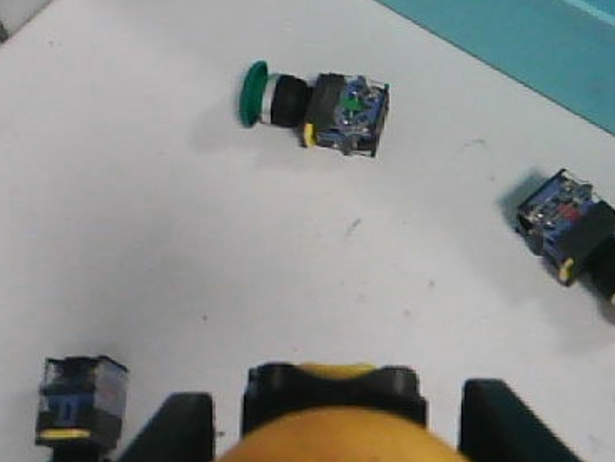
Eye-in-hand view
From this vantage point, how far off is the spot at (169, 288)?
432 millimeters

Report the depth value at the spot at (411, 96).
446 millimeters

What is the depth value of the spot at (248, 287)?
426 millimeters

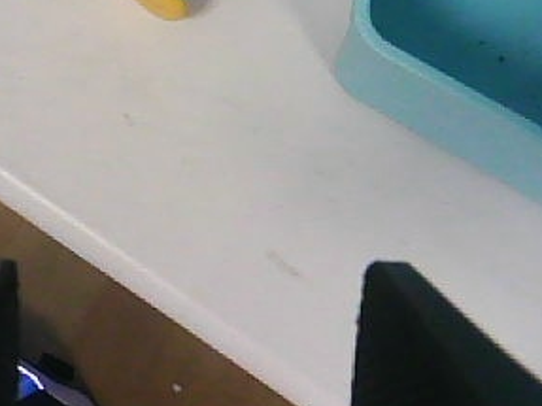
From this vantage point, how far off is the spot at (486, 276)?
341 millimeters

Report the depth value at the spot at (314, 14).
338 millimeters

What is the depth value of the spot at (263, 327)?
334 millimeters

